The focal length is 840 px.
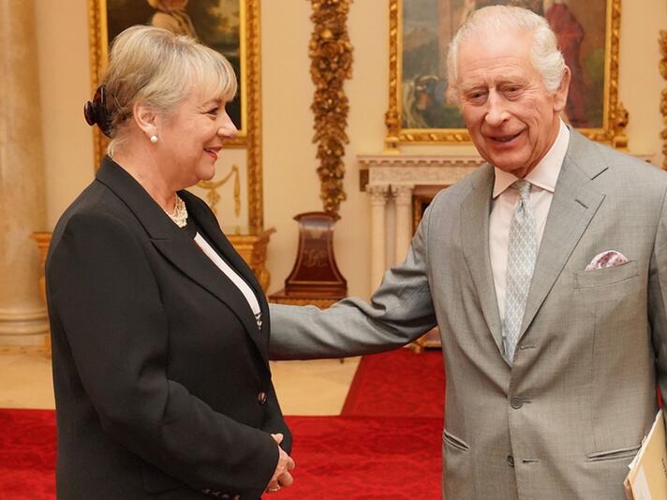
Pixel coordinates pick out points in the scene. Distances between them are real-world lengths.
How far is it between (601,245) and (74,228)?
123cm

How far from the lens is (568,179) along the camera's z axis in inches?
82.9

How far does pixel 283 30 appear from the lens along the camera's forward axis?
873 centimetres

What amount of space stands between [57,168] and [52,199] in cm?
35

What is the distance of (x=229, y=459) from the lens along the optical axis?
2.03 meters

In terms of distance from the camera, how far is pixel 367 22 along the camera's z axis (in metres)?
8.63

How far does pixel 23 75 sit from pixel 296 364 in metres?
4.01

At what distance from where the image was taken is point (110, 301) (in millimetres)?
1842

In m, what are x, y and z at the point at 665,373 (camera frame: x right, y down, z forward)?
(0.83, 0.31, 2.08)

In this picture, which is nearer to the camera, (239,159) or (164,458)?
(164,458)

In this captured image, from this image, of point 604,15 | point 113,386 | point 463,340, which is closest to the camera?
point 113,386

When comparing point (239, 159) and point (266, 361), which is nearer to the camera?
point (266, 361)

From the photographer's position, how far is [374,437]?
229 inches

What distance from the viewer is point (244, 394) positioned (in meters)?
2.18

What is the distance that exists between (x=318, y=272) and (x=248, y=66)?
7.40 feet

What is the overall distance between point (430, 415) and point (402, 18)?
422cm

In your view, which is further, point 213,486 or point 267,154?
point 267,154

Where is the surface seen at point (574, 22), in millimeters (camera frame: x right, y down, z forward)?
(2425, -2284, 8358)

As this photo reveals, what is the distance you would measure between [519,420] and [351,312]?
742 mm

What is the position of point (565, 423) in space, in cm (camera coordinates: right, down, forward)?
(57, 43, 204)

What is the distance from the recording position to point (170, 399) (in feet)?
6.30

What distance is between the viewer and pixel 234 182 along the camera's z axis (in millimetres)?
8940

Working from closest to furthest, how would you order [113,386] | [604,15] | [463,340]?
[113,386]
[463,340]
[604,15]
